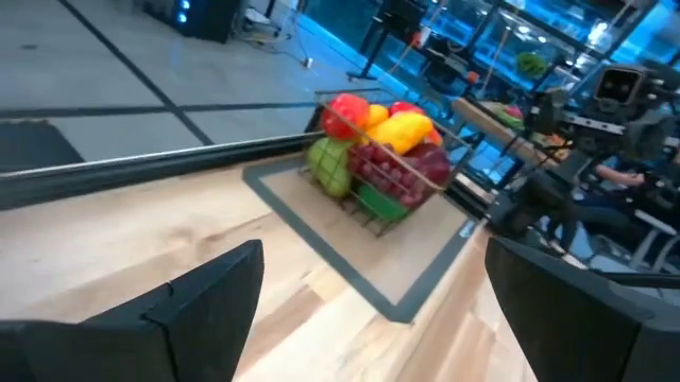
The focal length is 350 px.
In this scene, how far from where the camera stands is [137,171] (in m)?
0.368

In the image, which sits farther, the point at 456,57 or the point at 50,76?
the point at 456,57

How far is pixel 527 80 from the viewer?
2864 millimetres

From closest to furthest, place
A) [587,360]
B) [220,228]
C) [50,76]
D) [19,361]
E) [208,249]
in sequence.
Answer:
[19,361] → [587,360] → [208,249] → [220,228] → [50,76]

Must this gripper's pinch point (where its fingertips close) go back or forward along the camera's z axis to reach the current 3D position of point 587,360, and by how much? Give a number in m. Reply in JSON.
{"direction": "back", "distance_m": 0.042}

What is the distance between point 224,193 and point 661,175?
216.2 cm

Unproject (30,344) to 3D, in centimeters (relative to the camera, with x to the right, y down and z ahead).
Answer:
(-3.4, 1.6, 3.7)

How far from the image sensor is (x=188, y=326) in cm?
6.6

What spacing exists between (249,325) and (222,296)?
21mm

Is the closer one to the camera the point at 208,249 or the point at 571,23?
the point at 208,249

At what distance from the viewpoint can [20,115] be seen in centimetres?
146.4

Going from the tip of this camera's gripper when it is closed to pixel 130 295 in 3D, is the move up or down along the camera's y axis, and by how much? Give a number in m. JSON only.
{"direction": "down", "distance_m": 0.063}

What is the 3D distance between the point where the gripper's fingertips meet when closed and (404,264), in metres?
0.393

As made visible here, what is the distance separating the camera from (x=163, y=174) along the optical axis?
0.395 metres

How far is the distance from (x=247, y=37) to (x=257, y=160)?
145.18 inches

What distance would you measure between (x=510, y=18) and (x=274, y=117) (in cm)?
302.5

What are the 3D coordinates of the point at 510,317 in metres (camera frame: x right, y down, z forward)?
(0.046, 0.034, 0.093)

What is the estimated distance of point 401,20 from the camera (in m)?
4.289

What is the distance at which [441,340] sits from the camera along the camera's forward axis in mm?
404

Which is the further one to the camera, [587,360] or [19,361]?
[587,360]

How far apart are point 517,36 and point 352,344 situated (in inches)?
175.98

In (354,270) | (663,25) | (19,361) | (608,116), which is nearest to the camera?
(19,361)

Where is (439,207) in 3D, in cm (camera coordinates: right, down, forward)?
(19.3, 2.6, 69.3)

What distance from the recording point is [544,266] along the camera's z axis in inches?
3.18

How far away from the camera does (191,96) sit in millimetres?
2267

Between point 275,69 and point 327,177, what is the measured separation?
3255mm

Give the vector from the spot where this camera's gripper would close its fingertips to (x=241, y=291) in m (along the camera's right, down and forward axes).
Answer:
(-0.036, 0.006, -0.021)
